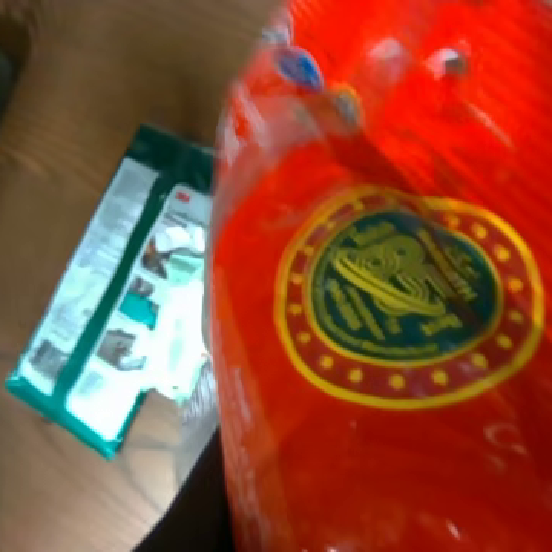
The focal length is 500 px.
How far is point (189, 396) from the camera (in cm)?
44.0
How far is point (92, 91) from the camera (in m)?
0.524
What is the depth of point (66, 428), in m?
0.473
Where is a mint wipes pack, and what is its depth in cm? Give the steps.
Position in the image: (114, 345)
Endpoints: (74, 433), (211, 170)
Size in pixels = √((211 - 74)² + (433 - 170)²) = 297 px
True size ≈ 28.0 cm
Depth = focal length · true size / size in pixels = 500 · 28.0 / 297 = 47.1 cm
